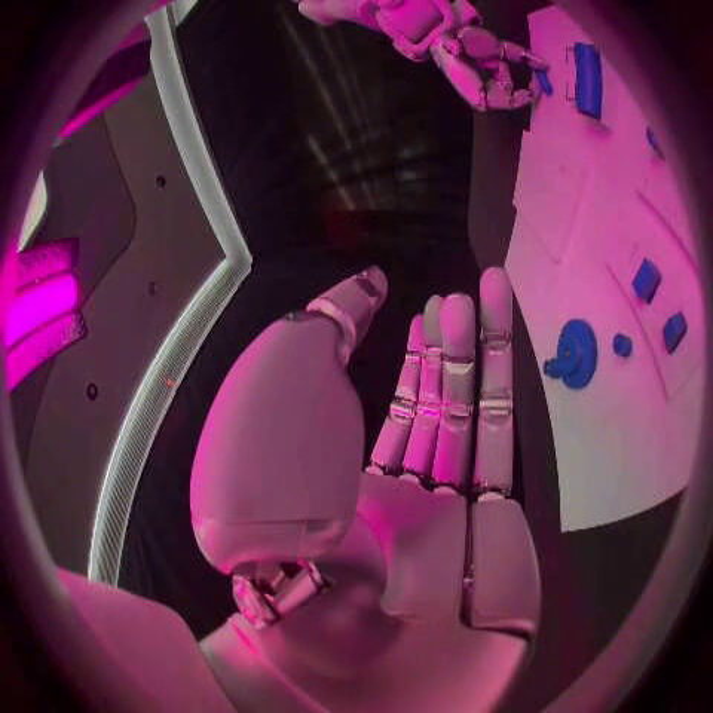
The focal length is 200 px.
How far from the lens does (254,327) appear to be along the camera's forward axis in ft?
3.406

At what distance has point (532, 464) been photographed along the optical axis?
0.741 ft

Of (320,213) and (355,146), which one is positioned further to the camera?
(320,213)

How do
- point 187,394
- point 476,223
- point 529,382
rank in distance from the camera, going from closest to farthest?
point 529,382, point 476,223, point 187,394

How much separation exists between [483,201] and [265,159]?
4.003 ft

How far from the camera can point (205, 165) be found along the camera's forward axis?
1110 millimetres

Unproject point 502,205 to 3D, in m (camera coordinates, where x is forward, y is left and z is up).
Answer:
(0.298, -0.285, 0.243)

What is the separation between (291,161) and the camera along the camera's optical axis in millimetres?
887

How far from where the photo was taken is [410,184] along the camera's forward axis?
0.777 m

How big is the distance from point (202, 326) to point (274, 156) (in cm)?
102.3

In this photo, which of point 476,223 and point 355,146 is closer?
point 476,223

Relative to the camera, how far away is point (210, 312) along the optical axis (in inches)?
47.95

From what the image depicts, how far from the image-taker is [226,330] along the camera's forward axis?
1.144 meters

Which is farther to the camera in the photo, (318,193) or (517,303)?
(318,193)

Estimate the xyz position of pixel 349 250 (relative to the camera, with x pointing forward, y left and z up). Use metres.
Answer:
(1.045, 0.056, 0.472)

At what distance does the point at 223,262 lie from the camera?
129.0 centimetres

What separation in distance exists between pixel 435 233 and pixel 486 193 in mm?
532

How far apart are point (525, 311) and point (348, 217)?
3.307 feet

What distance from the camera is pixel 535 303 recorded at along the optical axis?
0.754ft

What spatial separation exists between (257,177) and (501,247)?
1418 mm

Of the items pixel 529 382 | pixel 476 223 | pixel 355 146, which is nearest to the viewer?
pixel 529 382

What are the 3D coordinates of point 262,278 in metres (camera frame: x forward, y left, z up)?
(1.271, 0.684, 0.444)

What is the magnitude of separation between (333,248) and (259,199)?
674 millimetres
